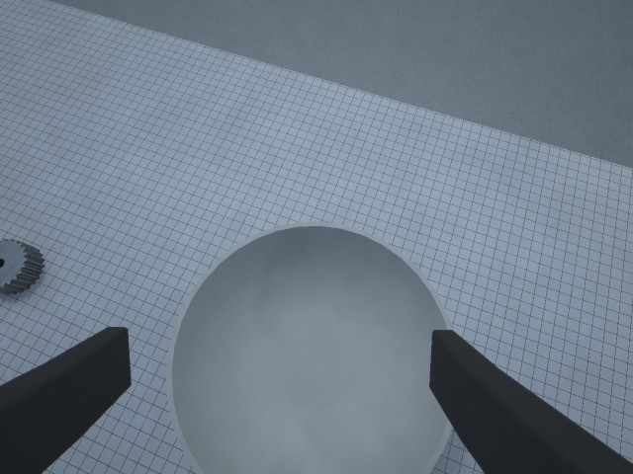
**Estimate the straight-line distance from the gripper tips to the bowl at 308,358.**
139 mm

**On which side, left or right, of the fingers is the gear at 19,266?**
left

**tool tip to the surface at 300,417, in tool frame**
1 mm to the right; 93 mm down; 108 mm forward

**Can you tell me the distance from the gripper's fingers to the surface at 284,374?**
140 mm

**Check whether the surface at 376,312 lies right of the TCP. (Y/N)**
Y

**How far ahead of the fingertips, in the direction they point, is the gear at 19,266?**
145 mm

